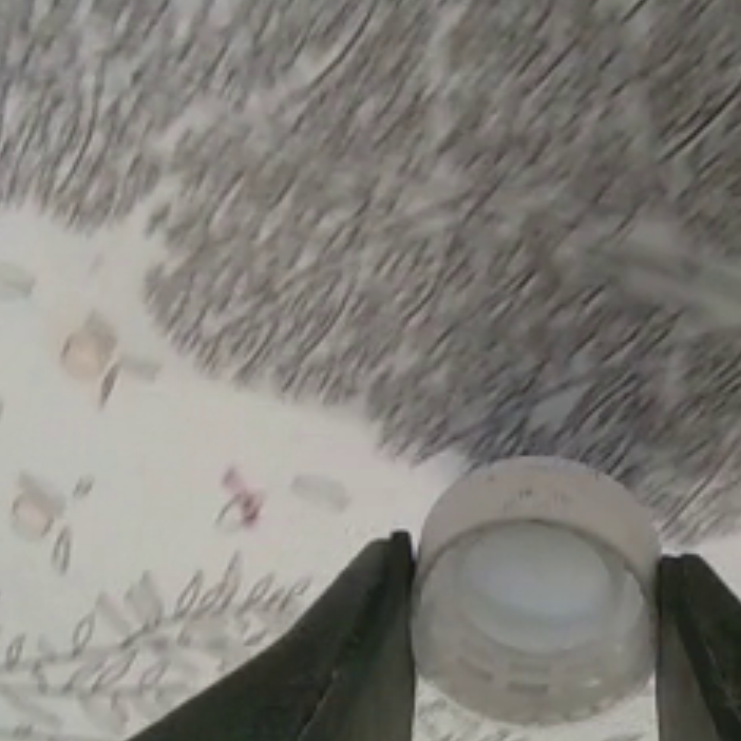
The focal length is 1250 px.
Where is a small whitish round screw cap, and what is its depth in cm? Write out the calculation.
Location: (536, 546)
Edges: (530, 724), (539, 461)
Size in pixels = sqrt((539 - 530)^2 + (724 - 461)^2) = 263 px
Physical size: about 3.3 cm
Distance = focal length * physical size / size in pixels = 1250 * 3.3 / 263 = 15.7 cm
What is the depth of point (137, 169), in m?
0.149
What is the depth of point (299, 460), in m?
0.168
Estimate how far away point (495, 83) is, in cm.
14.1
